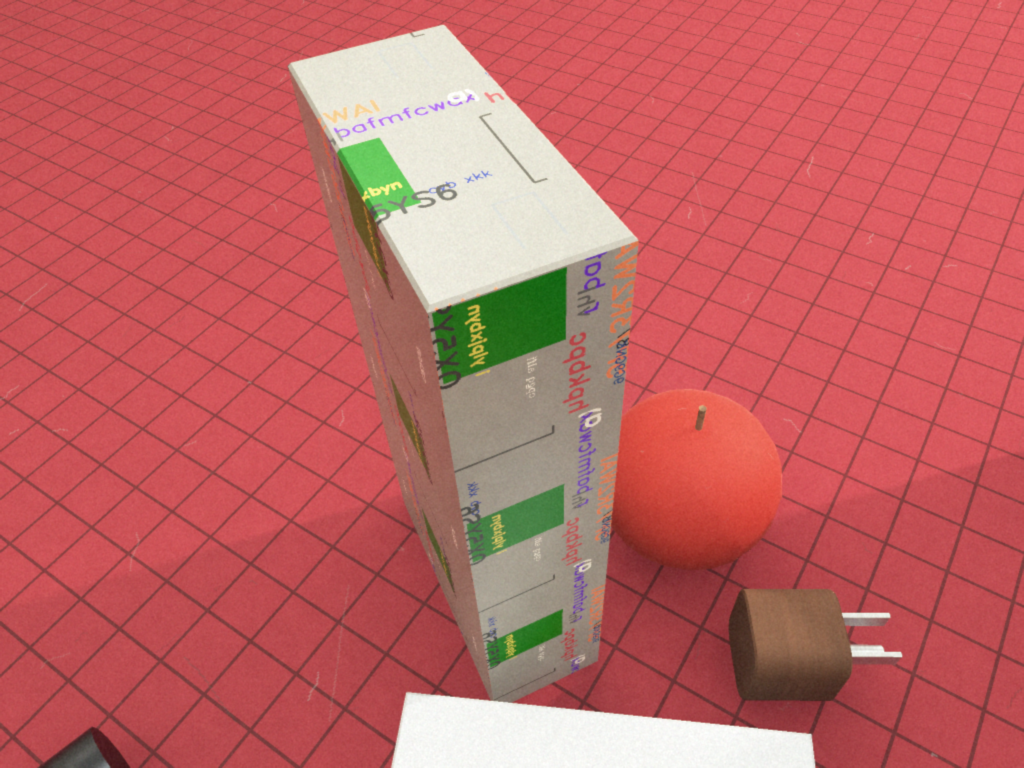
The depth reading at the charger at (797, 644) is 24.1 cm.
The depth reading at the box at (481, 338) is 13.5 cm.
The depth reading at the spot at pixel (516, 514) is 18.1 cm.
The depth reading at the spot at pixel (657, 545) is 26.5 cm.
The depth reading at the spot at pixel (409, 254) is 13.4 cm.
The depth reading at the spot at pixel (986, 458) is 32.0 cm.
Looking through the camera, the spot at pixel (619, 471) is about 26.8 cm away.
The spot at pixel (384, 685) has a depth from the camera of 27.1 cm.
